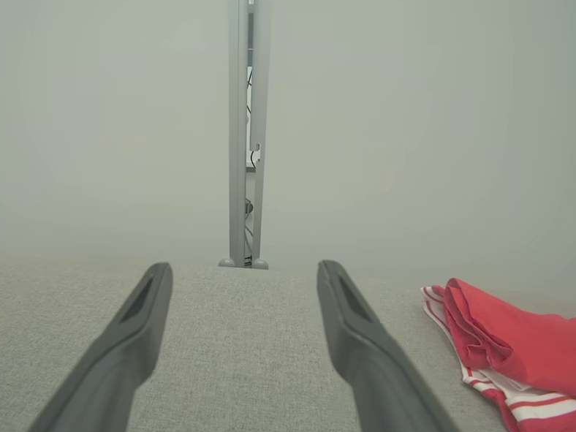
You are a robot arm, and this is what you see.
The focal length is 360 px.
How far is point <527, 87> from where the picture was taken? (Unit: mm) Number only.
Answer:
702
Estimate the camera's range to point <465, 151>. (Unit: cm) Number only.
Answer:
74
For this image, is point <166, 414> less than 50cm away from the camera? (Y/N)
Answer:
Y
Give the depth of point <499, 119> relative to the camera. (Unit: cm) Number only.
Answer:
72
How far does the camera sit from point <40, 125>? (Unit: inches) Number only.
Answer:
29
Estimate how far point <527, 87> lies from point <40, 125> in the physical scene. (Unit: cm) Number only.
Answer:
96
